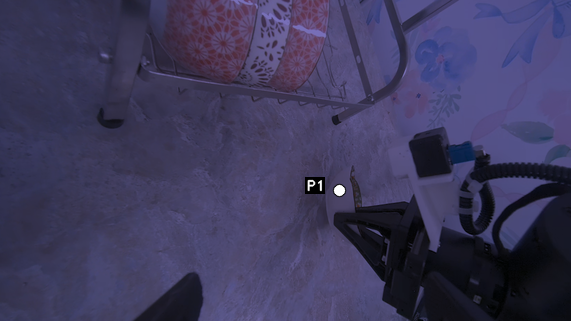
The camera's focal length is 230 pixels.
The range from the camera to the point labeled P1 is 29.1 cm.
